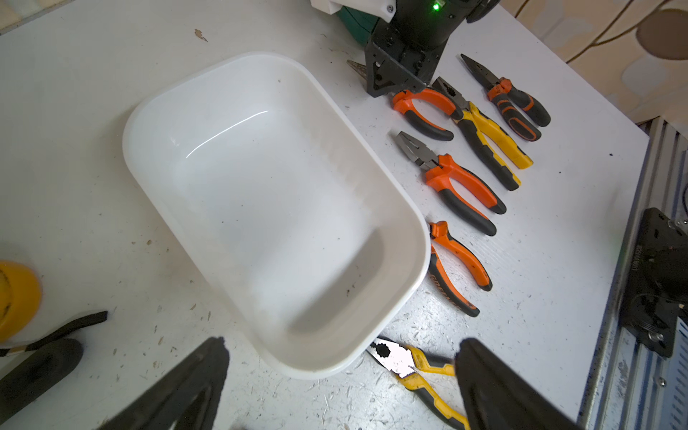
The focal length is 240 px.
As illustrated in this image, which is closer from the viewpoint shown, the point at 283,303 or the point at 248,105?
the point at 283,303

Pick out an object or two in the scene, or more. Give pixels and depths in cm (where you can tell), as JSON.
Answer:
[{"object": "white storage box", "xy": [260, 186], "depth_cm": 25.2}, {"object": "yellow tape measure", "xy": [14, 298]}]

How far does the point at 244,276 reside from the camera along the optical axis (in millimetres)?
228

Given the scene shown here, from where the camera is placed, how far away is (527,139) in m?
0.35

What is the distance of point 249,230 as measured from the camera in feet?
0.78

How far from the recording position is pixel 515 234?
311mm

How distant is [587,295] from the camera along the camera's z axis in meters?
0.31

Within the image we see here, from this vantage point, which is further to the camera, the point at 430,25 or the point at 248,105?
the point at 248,105

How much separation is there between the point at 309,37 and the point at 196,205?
9.75 inches

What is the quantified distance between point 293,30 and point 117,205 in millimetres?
277

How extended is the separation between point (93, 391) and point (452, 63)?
1.733ft

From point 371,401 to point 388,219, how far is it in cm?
16.4

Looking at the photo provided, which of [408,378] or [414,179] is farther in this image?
[414,179]

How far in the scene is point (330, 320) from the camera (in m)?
0.24

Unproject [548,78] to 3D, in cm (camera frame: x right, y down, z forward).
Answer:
(34.8, -21.3, 40.7)

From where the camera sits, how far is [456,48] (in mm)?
378

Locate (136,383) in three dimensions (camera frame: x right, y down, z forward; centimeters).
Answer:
(-16.4, 12.7, 19.0)

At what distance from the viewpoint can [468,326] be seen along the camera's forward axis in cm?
26.6
